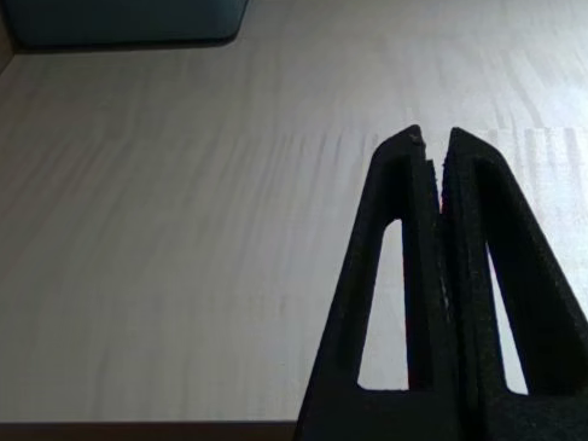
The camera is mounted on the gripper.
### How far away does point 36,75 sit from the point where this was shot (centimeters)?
Roughly 55.0 centimeters.

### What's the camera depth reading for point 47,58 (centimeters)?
Maybe 56.9 centimeters.

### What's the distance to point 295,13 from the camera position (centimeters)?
Estimated at 58.8 centimeters.

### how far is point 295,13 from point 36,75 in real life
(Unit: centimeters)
18.9 centimeters or so.

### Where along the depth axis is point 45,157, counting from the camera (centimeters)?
47.7 centimeters or so.

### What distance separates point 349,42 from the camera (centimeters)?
It's 54.8 centimeters away.

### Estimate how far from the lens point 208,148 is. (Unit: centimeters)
46.6 centimeters, roughly.

